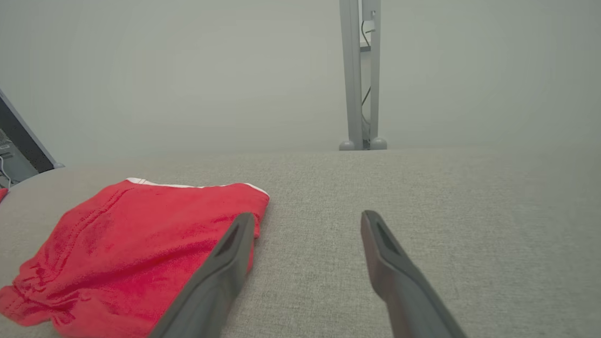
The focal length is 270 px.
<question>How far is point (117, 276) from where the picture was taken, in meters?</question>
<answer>It's 0.174 meters away.</answer>
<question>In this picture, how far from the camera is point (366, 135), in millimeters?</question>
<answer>About 668 millimeters from the camera.</answer>
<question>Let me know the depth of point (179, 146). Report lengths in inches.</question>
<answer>Around 30.2 inches.</answer>
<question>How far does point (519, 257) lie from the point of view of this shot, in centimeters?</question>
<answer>Maybe 18.4 centimeters.</answer>
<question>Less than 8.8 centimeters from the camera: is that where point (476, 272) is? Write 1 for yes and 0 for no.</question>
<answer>0</answer>
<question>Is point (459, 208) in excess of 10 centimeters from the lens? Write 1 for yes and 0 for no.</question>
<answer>1</answer>
